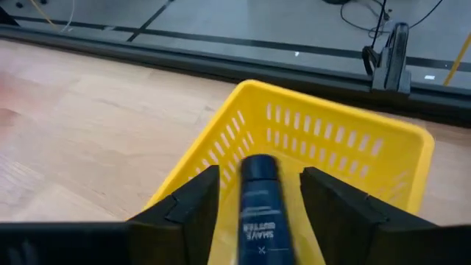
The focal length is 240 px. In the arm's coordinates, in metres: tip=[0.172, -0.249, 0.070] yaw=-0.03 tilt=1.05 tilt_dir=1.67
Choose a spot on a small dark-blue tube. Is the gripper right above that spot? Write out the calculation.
Small dark-blue tube: at (259, 195)
Where the gripper would land: (268, 206)
Gap right in the picture ~ -0.004 m
Gap up in the picture ~ 0.007 m
Picture right, in the arm's axes = (cos(yaw), sin(yaw)) = (cos(-0.03), sin(-0.03)) = (1.000, -0.030)
Picture up, in the arm's axes = (-sin(yaw), cos(yaw)) = (0.030, 1.000)
Move = gap right * picture right + gap up * picture up = -0.004 * (1.000, -0.030) + 0.007 * (0.030, 1.000) = (-0.004, 0.007) m
Goal = tip + move = (0.172, -0.249) + (-0.004, 0.007) = (0.168, -0.242) m
Length of the move = sqrt((-0.004)**2 + 0.007**2) = 0.008 m
Lined up (within 0.02 m)? 0.008 < 0.02, so yes
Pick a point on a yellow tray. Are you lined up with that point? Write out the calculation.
Yellow tray: at (346, 140)
Where the gripper would land: (268, 206)
Gap right in the picture ~ 0.052 m
Gap up in the picture ~ 0.037 m
Picture right, in the arm's axes = (cos(yaw), sin(yaw)) = (cos(-0.03), sin(-0.03)) = (1.000, -0.030)
Picture up, in the arm's axes = (-sin(yaw), cos(yaw)) = (0.030, 1.000)
Move = gap right * picture right + gap up * picture up = 0.052 * (1.000, -0.030) + 0.037 * (0.030, 1.000) = (0.053, 0.035) m
Goal = tip + move = (0.172, -0.249) + (0.053, 0.035) = (0.225, -0.214) m
Length of the move = sqrt(0.053**2 + 0.035**2) = 0.064 m
Lined up (within 0.02 m)? 0.064 >= 0.02, so no
